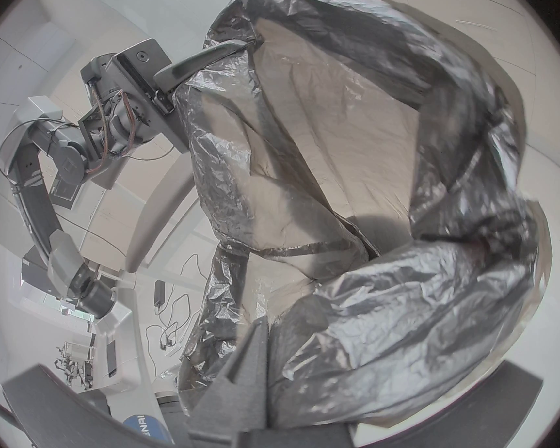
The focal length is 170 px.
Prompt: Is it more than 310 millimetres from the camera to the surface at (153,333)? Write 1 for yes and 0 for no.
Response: 1

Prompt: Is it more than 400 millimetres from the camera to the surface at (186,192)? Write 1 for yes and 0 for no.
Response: 0

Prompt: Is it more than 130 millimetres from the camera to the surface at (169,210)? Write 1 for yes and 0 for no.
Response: 1

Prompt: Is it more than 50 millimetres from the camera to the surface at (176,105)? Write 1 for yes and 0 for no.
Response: 1

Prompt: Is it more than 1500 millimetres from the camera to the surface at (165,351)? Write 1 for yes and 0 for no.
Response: 0

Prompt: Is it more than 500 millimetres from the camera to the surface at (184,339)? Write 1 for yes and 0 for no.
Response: 1

